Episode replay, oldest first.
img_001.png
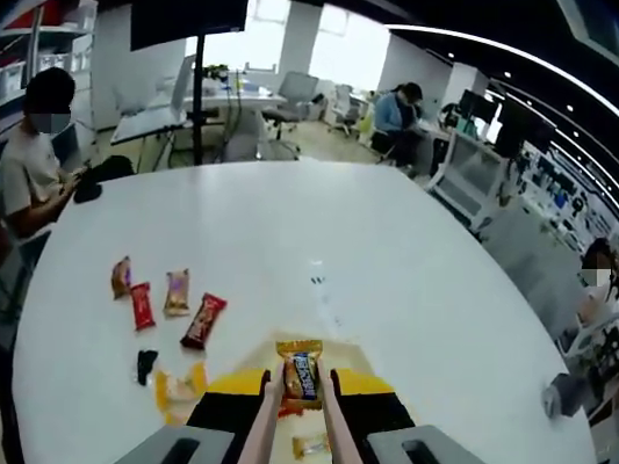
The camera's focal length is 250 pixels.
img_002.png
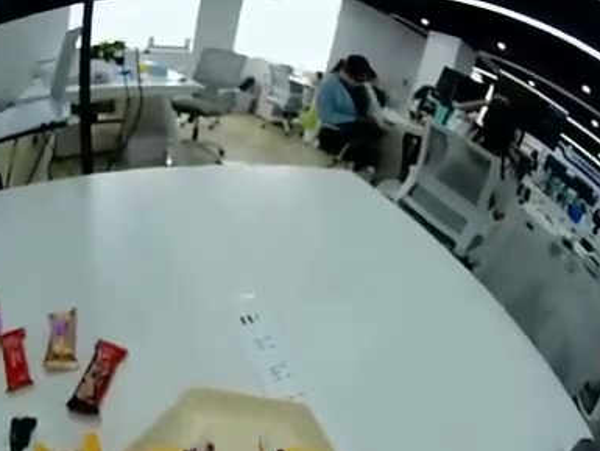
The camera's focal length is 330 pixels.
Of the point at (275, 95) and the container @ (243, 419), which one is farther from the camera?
It's the point at (275, 95).
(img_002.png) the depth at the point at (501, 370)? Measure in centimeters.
Maybe 47.3 cm.
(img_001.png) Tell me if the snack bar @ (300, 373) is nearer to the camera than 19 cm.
yes
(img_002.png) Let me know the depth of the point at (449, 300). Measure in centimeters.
Looks like 60.0 cm.
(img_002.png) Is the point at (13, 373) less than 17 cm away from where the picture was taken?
no
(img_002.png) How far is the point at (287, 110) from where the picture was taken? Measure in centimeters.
430.6 cm.
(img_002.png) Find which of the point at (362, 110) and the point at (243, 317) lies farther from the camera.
That's the point at (362, 110).
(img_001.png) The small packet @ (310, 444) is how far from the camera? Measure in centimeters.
About 20.0 cm.
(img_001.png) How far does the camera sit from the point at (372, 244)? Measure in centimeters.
Its depth is about 52.8 cm.
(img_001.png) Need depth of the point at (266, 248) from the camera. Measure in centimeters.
The camera is 45.1 cm from the point at (266, 248).
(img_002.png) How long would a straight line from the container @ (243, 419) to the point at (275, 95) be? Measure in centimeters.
Straight line: 448.8 cm.
